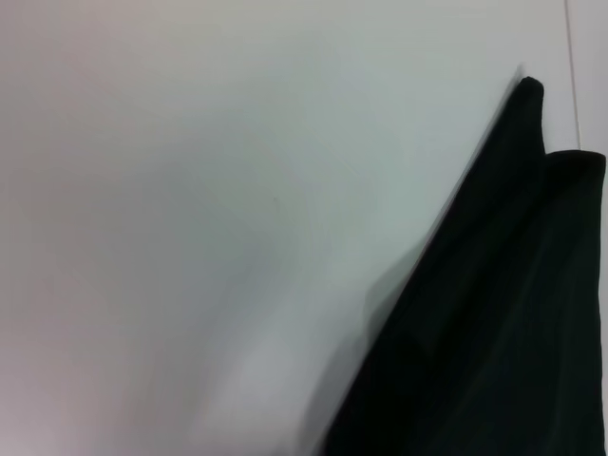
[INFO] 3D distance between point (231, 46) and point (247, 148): 2.5cm
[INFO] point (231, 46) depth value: 13.9cm
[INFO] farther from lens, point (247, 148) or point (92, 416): Point (247, 148)
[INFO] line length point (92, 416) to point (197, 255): 4.1cm
